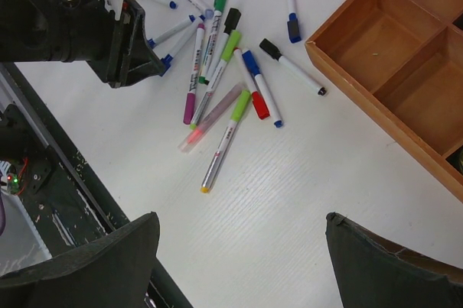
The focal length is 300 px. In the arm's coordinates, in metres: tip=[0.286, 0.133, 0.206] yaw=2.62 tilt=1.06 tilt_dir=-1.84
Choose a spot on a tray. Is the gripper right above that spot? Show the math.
Tray: at (360, 98)
Going straight down, the gripper lands at: (313, 219)
Error right in the image ≈ 0.055 m
Error up in the image ≈ 0.117 m
Image right, in the arm's axes = (cos(yaw), sin(yaw)) = (cos(2.62), sin(2.62)) = (-0.867, 0.498)
Image up, in the arm's axes = (-sin(yaw), cos(yaw)) = (-0.498, -0.867)
Move = error right * image right + error up * image up = 0.055 * (-0.867, 0.498) + 0.117 * (-0.498, -0.867) = (-0.106, -0.074) m
Target = tip + move = (0.286, 0.133) + (-0.106, -0.074) = (0.180, 0.059) m
Length of the move = sqrt((-0.106)^2 + (-0.074)^2) = 0.129 m
Lined up (within 0.02 m)? 0.129 >= 0.02, so no
